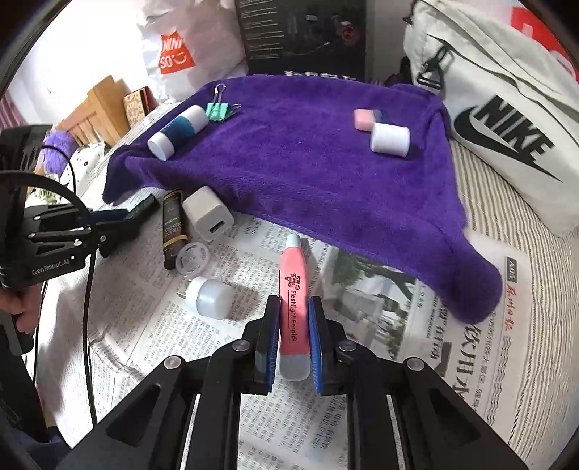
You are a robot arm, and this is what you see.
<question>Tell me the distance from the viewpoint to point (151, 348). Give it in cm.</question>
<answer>About 11.8 centimeters.</answer>
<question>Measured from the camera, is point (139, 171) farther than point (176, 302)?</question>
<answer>yes</answer>
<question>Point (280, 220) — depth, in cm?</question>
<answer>Looks like 15.0 centimeters.</answer>
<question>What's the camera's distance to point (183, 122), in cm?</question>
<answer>Estimated at 20.5 centimeters.</answer>
